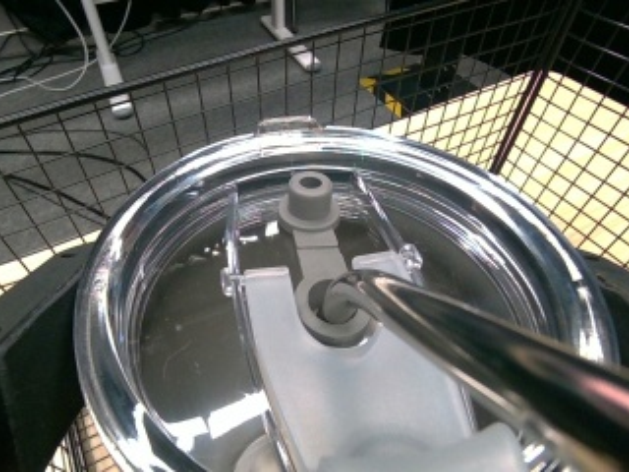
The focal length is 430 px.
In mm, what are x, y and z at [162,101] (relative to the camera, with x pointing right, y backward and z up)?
(-564, -1536, 497)

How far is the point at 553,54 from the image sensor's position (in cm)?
26.0

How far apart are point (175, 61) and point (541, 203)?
1.693m

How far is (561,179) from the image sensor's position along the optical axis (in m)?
0.366

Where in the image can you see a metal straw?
(506,345)

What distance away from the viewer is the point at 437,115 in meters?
0.425

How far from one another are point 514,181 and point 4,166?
4.790 ft

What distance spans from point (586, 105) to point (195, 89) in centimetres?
143.5

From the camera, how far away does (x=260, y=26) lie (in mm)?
1901

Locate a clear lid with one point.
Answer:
[162, 295]

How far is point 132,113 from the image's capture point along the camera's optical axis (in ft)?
4.827

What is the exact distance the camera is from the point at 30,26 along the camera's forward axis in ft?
5.303

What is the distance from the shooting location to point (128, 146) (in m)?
1.368

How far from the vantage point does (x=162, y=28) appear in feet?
6.119

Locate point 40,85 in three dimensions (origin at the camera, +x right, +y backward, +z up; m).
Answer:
(-1.055, -1.556, 0.579)

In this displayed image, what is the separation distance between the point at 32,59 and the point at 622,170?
2.028 meters
